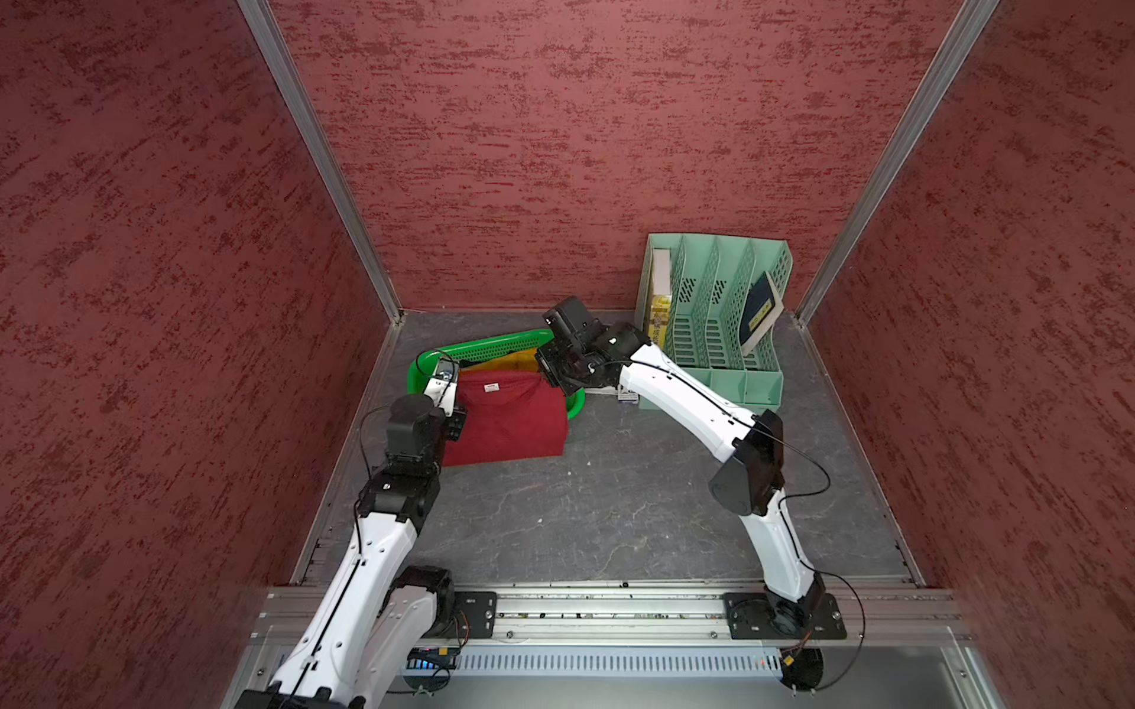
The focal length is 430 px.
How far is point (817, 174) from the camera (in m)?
0.950
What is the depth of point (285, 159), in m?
0.811
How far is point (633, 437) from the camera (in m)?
0.980
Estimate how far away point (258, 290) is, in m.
0.743
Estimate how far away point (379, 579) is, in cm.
47.6
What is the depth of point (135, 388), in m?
0.538
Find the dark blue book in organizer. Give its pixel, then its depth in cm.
(764, 305), 104.0 cm
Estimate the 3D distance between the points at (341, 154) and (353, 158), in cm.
2.6
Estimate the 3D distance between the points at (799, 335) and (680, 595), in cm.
79.1
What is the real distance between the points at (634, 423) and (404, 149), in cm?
78.6
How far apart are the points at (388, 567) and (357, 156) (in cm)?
83.5
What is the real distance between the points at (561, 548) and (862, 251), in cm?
96.8
